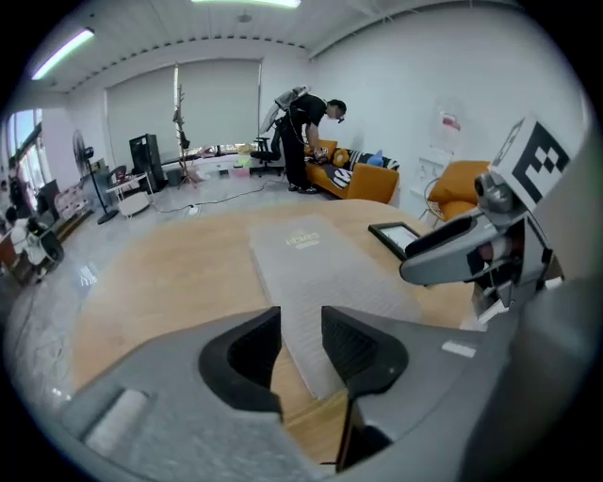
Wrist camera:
Determine whether the point at (324, 361) or the orange sofa at (364, 178) is closer to the camera. Use a full sentence. Out of the point at (324, 361) and the orange sofa at (364, 178), closest to the camera is the point at (324, 361).
Camera-to-point at (185, 237) range? Roughly is fine. Use a full sentence. Looking through the camera, the point at (185, 237) is about 283 millimeters away.
dist the point at (352, 282) to the orange sofa at (364, 178)? Roughly is fine. Use a full sentence. The direct distance between the point at (352, 282) and the orange sofa at (364, 178) works out to 1239 millimeters.
What's the depth of the point at (309, 362) in this frame? Roughly is fine. Use a full sentence. The point at (309, 362) is at a depth of 129 millimeters.
